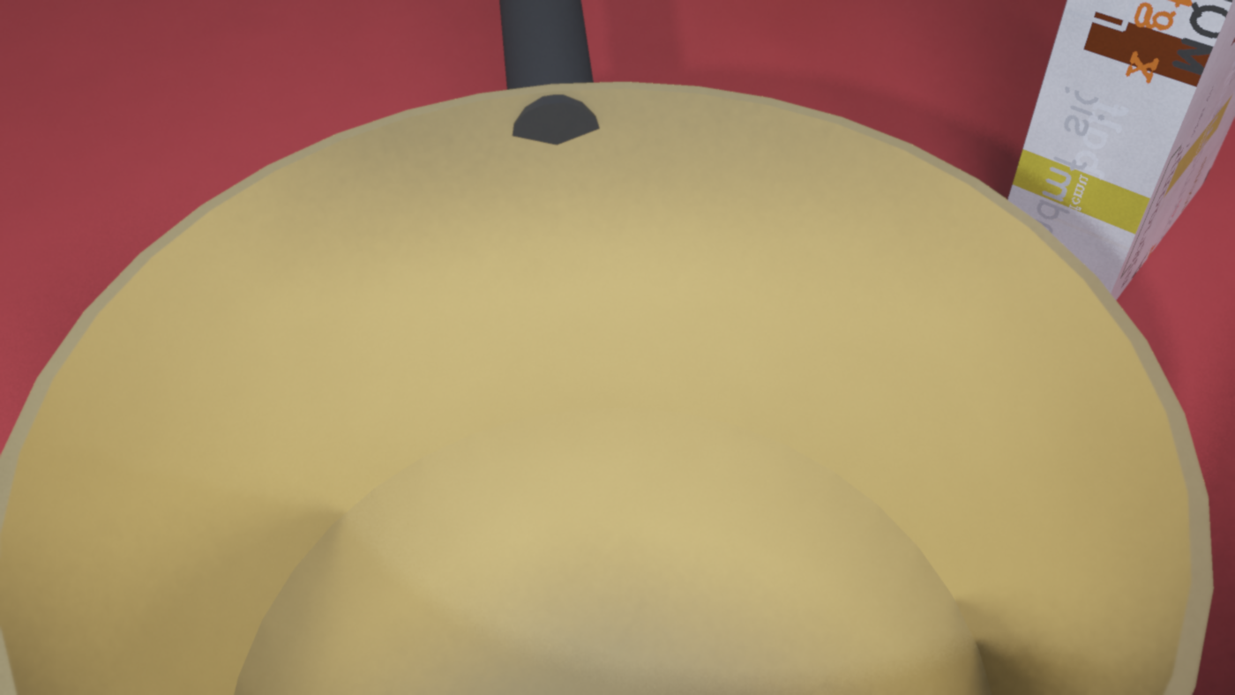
[INFO] the surface at x=1014, y=140 distance to camera (millimeters): 433
[INFO] dist the surface at x=684, y=281 to the surface at x=1197, y=280 (millimeters): 198
[INFO] the surface at x=684, y=281 depth estimate (millimeters): 295
[INFO] lens-to-surface at x=413, y=220 distance (millimeters): 268
